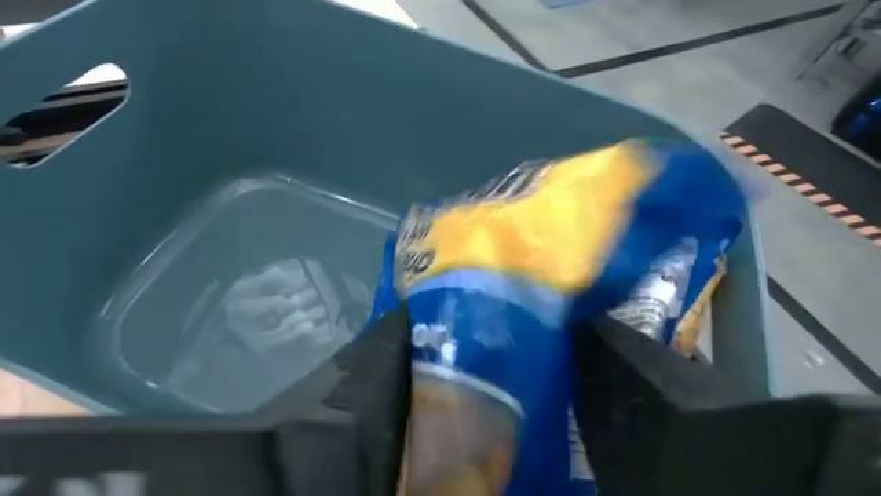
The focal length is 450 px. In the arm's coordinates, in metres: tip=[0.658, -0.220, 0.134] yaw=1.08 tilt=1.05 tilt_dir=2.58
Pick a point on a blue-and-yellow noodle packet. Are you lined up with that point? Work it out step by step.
Blue-and-yellow noodle packet: at (551, 262)
Spot straight below the gripper: (483, 326)
Offset right in the image ≈ 0.007 m
Offset up in the image ≈ -0.002 m
Image right, in the arm's axes = (cos(yaw), sin(yaw)) = (cos(1.08), sin(1.08)) = (0.471, 0.882)
Image up, in the arm's axes = (-sin(yaw), cos(yaw)) = (-0.882, 0.471)
Move = offset right · image right + offset up · image up = 0.007 · (0.471, 0.882) + (-0.002) · (-0.882, 0.471) = (0.005, 0.005) m
Goal = tip + move = (0.658, -0.220) + (0.005, 0.005) = (0.663, -0.215) m
Length of the move = √(0.005² + 0.005²) = 0.007 m
Lined up (within 0.02 m)? 0.007 < 0.02, so yes
